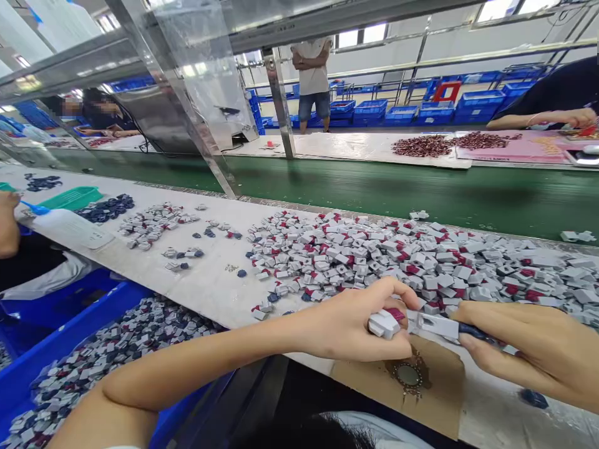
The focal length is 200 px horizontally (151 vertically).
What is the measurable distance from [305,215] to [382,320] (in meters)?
0.420

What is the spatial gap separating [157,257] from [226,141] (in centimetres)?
98.9

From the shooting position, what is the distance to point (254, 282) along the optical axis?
412mm

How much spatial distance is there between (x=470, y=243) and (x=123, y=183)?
4.488 feet

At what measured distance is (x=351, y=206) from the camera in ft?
1.950

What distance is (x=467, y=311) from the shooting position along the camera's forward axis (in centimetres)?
15.0

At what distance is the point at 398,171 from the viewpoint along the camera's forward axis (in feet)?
2.416

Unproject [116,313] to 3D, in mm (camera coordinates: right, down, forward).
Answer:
(-578, 375, 595)

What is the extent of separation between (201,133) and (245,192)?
29.2 centimetres

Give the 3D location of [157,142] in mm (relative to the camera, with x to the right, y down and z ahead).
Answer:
(-909, -693, 1246)

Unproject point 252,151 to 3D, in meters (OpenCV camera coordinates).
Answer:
(-0.262, -0.533, 1.093)

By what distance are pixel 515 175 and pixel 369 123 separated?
320.1cm

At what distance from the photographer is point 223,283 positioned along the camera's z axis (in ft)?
1.388

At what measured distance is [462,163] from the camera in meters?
0.715

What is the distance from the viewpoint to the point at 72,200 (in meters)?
0.764

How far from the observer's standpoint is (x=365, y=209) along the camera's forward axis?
0.572 meters

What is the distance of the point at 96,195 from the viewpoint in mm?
846
